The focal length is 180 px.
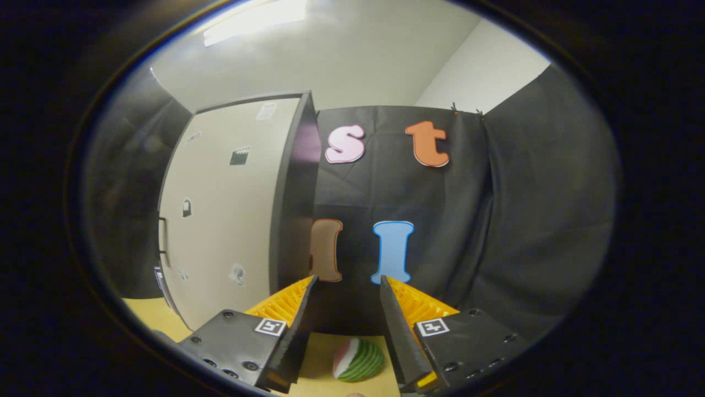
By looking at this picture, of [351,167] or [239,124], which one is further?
[351,167]

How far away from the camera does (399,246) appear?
714 mm

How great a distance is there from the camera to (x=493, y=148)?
644 millimetres

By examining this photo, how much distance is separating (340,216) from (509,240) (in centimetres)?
71.8

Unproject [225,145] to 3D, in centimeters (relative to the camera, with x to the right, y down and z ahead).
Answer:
(-26.9, -14.1, 27.6)

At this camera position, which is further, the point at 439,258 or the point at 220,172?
the point at 439,258

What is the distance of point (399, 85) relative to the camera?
146.5cm

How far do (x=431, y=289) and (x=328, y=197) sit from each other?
0.645 metres

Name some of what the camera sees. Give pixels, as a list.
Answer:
- worktop (148, 317)

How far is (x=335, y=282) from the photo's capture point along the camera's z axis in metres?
0.722

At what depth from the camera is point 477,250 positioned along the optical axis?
0.632 meters

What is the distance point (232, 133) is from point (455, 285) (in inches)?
38.19

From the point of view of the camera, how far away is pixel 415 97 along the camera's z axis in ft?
5.321

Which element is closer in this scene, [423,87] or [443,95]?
[443,95]

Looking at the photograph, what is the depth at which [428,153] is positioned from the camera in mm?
739

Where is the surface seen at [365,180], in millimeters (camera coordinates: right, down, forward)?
(34, -123, 766)

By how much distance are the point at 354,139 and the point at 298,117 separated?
20.89 inches

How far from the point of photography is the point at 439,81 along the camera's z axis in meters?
1.162
